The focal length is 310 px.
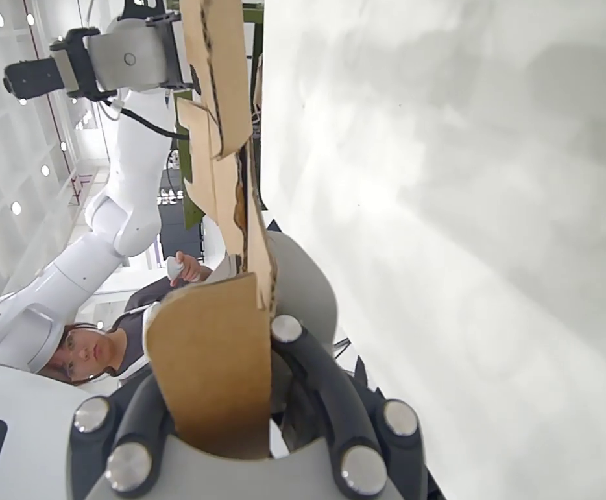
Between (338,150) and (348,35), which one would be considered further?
(338,150)

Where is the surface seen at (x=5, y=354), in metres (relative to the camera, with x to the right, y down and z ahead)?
(-0.465, 0.165, 0.404)

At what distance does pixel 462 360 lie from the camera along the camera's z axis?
26.0cm

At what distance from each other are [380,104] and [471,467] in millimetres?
331

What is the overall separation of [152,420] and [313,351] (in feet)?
0.145

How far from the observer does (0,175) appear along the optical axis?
14.019 ft

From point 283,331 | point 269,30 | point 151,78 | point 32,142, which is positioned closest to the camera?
point 283,331

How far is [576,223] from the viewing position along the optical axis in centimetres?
17.3

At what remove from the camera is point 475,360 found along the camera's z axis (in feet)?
0.816

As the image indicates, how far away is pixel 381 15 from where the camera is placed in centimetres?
28.0

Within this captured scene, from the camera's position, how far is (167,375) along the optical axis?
6.4 cm

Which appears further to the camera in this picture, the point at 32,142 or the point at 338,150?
the point at 32,142

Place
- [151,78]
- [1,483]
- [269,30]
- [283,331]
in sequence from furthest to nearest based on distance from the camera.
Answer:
[269,30] → [1,483] → [151,78] → [283,331]

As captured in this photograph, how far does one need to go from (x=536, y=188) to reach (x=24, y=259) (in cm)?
686.2

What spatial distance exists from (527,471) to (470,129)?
9.41 inches

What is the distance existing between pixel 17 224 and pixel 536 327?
685.9 cm

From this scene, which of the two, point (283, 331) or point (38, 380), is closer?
point (283, 331)

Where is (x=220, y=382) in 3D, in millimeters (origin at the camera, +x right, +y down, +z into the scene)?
(-19, 31, 70)

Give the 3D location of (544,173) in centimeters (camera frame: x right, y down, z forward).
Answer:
(13.6, -4.4, 18.4)

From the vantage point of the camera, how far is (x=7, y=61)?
14.482 feet

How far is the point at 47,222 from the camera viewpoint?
533.3cm

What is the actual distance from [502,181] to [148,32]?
0.878 ft

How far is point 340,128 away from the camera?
37.7 cm
